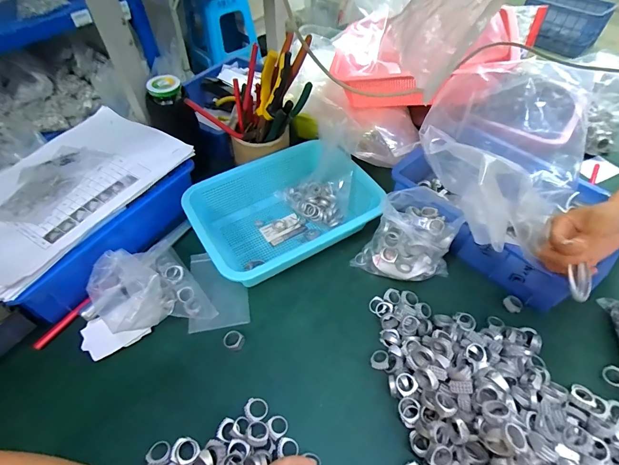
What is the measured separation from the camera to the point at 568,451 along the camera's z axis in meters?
0.322

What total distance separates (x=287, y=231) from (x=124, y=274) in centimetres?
24.2

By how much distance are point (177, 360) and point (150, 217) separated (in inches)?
8.69

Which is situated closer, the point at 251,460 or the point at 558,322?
the point at 251,460

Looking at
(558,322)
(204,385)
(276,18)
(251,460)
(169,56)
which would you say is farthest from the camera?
(169,56)

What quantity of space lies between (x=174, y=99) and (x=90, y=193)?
0.188 meters

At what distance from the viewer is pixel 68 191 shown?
0.482 m

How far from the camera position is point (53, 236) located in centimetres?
44.5

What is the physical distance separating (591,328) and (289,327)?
40.7cm

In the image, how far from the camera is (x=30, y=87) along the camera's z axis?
6.363 ft

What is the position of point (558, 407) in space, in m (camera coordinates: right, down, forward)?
(0.267, 0.187, 0.371)

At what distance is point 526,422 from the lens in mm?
345

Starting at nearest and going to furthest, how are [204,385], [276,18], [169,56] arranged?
[204,385] < [276,18] < [169,56]

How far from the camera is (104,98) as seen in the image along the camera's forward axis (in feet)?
6.747

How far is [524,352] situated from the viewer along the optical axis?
41.1 cm

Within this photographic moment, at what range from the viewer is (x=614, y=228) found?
0.398 meters

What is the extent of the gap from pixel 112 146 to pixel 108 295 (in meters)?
0.249

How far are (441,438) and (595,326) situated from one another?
0.288 meters

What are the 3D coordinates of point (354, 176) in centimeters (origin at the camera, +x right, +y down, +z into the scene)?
(7.0, -8.8, 54.2)

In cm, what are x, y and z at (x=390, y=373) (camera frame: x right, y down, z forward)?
(9.7, 16.9, 41.5)

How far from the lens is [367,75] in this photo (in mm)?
635

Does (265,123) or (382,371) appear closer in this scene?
(382,371)
